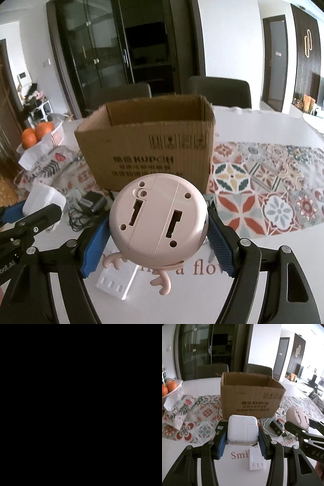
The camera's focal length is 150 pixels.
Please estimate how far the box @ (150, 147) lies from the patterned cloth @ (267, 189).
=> 26.5 centimetres.
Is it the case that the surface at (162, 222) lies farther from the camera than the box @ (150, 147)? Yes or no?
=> No.
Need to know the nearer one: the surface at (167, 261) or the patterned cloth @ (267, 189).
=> The surface at (167, 261).
